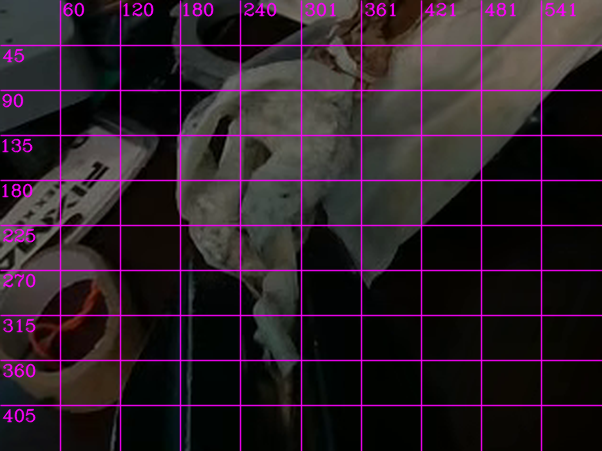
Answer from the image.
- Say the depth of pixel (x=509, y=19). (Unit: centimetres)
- ~11.0 centimetres
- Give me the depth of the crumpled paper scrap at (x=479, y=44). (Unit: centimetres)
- ~10.9 centimetres
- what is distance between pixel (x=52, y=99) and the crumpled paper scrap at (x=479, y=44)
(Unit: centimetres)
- ~20.3 centimetres
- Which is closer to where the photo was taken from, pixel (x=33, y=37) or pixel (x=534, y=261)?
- pixel (x=534, y=261)
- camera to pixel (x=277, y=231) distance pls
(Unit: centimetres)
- ~8.7 centimetres
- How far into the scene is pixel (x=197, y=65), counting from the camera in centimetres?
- ~28.6 centimetres
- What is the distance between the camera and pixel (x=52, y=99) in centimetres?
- ~27.3 centimetres
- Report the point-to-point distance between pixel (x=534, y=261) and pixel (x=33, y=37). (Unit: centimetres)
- ~18.2 centimetres
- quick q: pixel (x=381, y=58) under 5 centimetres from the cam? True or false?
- false
